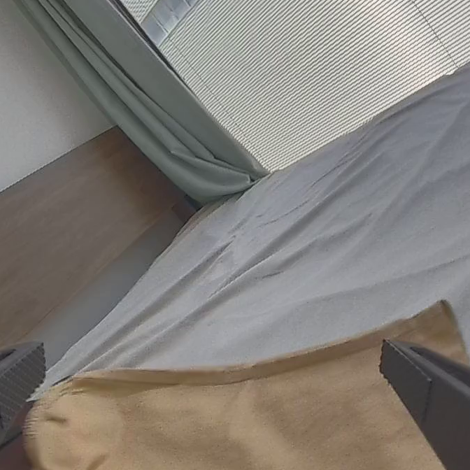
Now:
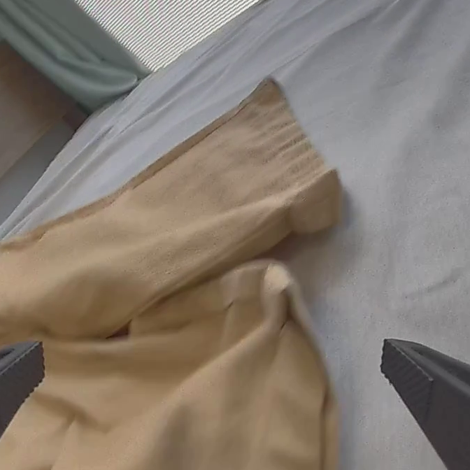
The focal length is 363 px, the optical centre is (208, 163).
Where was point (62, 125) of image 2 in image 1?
[170, 217]
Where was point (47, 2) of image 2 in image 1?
[162, 94]
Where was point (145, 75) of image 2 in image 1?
[260, 176]
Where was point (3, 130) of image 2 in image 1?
[110, 218]
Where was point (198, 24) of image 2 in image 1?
[315, 124]
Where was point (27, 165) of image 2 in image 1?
[131, 256]
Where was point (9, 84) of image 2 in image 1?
[119, 171]
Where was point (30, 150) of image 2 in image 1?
[135, 241]
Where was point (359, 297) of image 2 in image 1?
out of view
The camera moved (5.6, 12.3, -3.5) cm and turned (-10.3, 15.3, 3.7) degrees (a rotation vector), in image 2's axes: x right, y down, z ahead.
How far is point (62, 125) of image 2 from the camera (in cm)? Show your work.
In image 1: (170, 217)
Lens distortion: too large to triangulate
Estimated depth ≈ 132.4 cm
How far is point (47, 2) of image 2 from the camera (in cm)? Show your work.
In image 1: (162, 94)
Lens distortion: too large to triangulate
Estimated depth ≈ 112.6 cm
